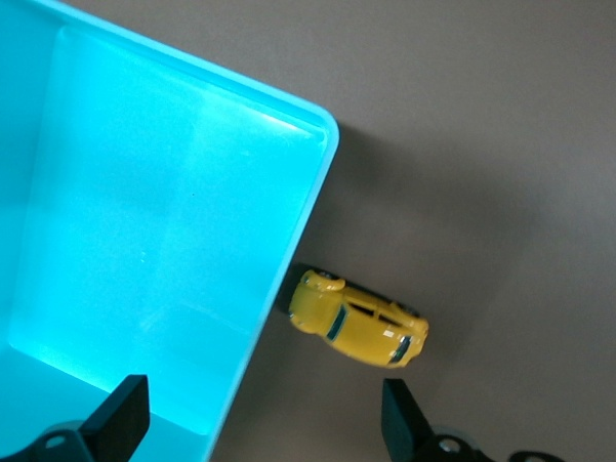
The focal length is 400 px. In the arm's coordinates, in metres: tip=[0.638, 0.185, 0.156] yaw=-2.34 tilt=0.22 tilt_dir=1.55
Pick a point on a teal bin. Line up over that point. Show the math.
Teal bin: at (140, 181)
Where the gripper would land: (307, 289)
Gap right in the picture: about -0.136 m
Gap up in the picture: about 0.080 m
Picture right, in the arm's axes = (cos(yaw), sin(yaw)) = (cos(-2.34), sin(-2.34)) = (-0.696, -0.718)
Picture up, in the arm's axes = (-sin(yaw), cos(yaw)) = (0.718, -0.696)
Move = gap right * picture right + gap up * picture up = -0.136 * (-0.696, -0.718) + 0.080 * (0.718, -0.696) = (0.152, 0.042) m
Goal = tip + move = (0.638, 0.185) + (0.152, 0.042) = (0.790, 0.227) m
Length of the move = sqrt(0.152^2 + 0.042^2) = 0.158 m
Lined up already (within 0.02 m)? 0.158 >= 0.02, so no
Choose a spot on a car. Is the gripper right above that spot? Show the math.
Car: at (380, 332)
Where the gripper would land: (307, 289)
Gap right in the picture: about 0.053 m
Gap up in the picture: about -0.026 m
Picture right, in the arm's axes = (cos(yaw), sin(yaw)) = (cos(-2.34), sin(-2.34)) = (-0.696, -0.718)
Picture up, in the arm's axes = (-sin(yaw), cos(yaw)) = (0.718, -0.696)
Move = gap right * picture right + gap up * picture up = 0.053 * (-0.696, -0.718) + (-0.026) * (0.718, -0.696) = (-0.056, -0.020) m
Goal = tip + move = (0.638, 0.185) + (-0.056, -0.020) = (0.582, 0.165) m
Length of the move = sqrt((-0.056)^2 + (-0.020)^2) = 0.059 m
Lined up (within 0.02 m)? 0.059 >= 0.02, so no
